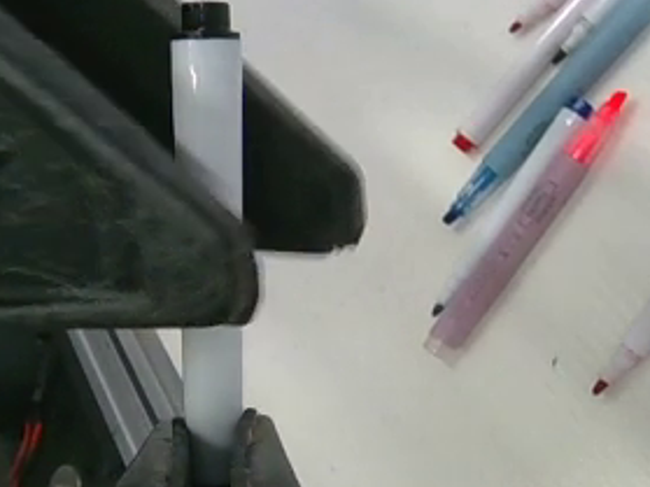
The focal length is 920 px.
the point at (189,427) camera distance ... 13.8 centimeters
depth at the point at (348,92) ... 40.7 centimeters
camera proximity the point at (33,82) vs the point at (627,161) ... the point at (33,82)
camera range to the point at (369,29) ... 41.0 centimeters
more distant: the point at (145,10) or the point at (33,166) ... the point at (145,10)
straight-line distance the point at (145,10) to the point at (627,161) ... 19.6 centimeters
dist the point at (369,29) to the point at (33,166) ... 31.0 centimeters
